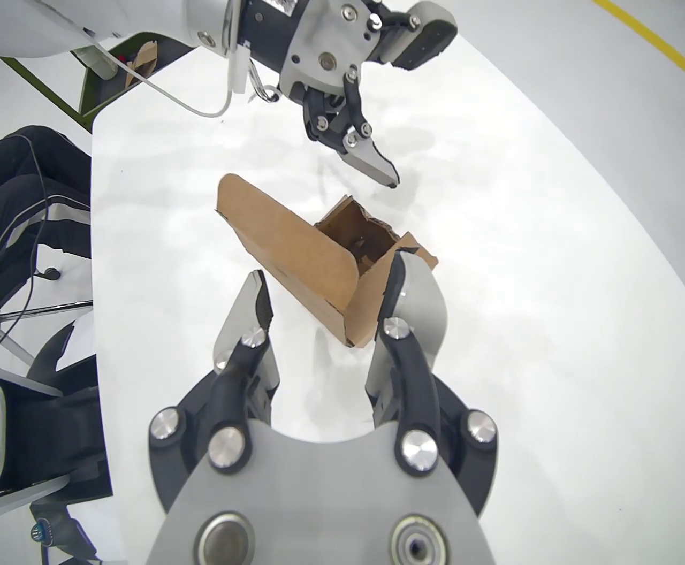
Check: the surface at (531, 181) nearer than 10 centimetres to camera? -> No.
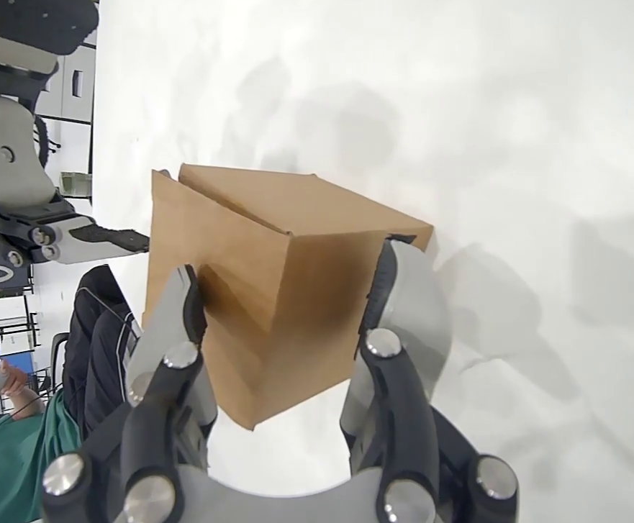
Check: the surface at (528, 264) nearer than 20 centimetres to camera? -> Yes.
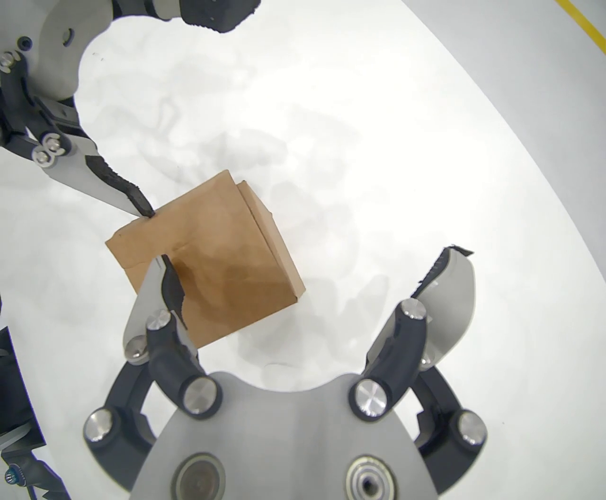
Check: the surface at (243, 149) nearer than 60 centimetres to camera? -> Yes.
